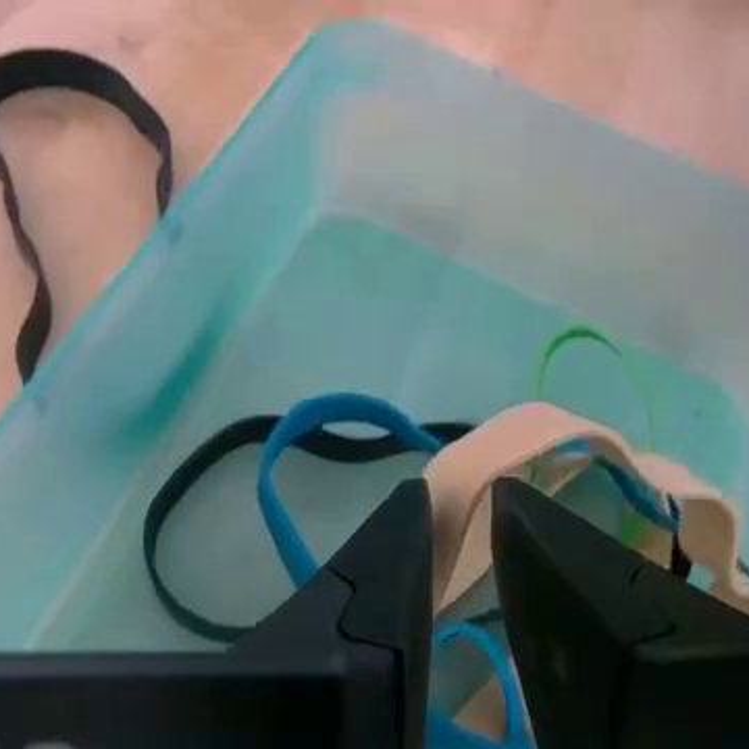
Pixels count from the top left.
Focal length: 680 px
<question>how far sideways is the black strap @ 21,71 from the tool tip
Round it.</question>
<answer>From here, 14 cm left.</answer>
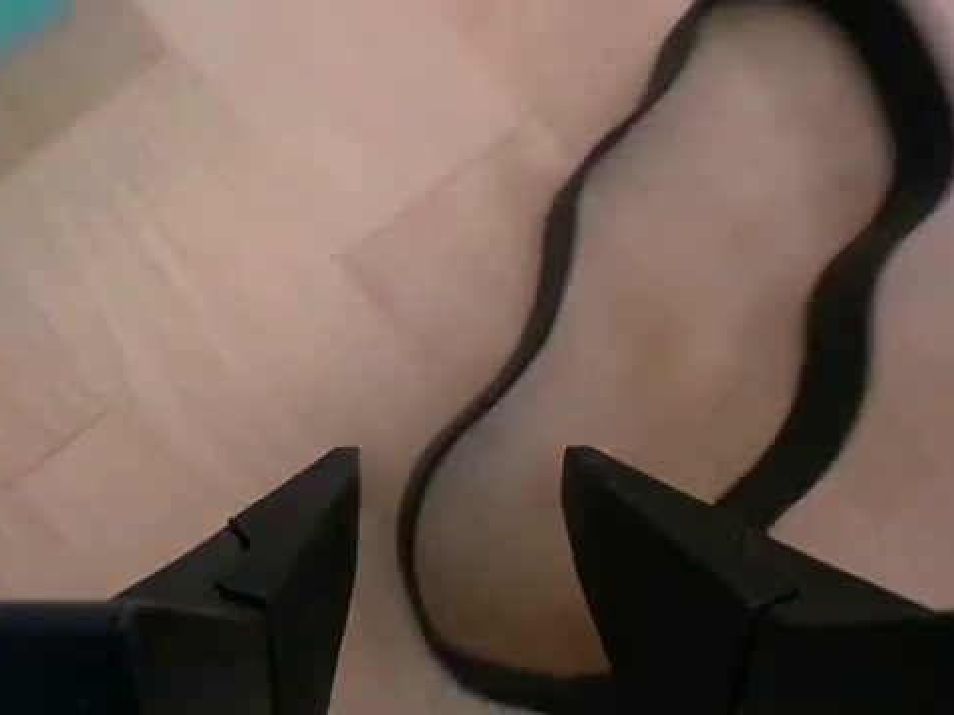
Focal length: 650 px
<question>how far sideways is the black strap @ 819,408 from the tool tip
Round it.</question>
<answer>From here, 7 cm right.</answer>
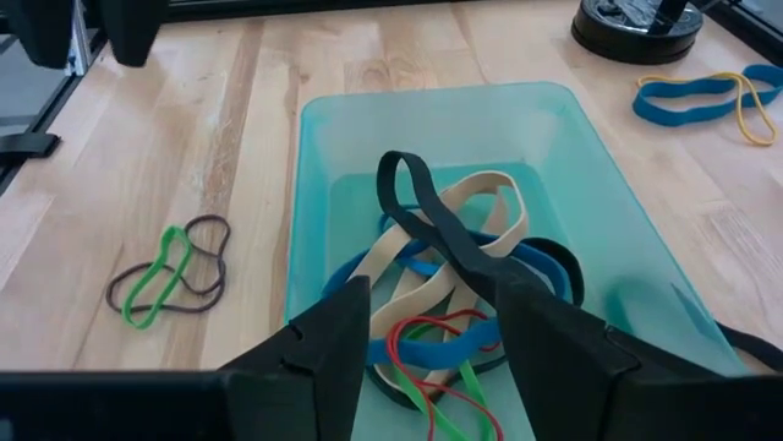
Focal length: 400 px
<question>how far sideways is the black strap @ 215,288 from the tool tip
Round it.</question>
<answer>From here, 13 cm left.</answer>
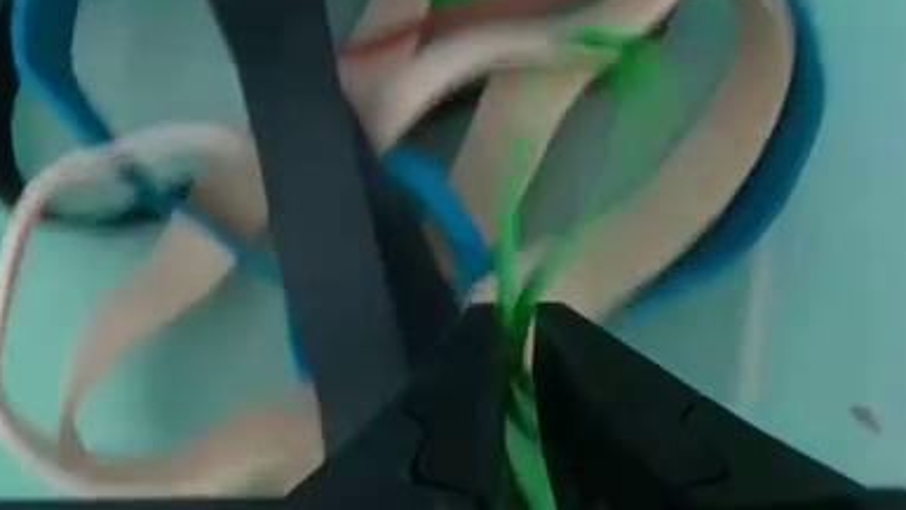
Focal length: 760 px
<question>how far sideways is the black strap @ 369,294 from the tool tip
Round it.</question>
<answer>From here, 2 cm left.</answer>
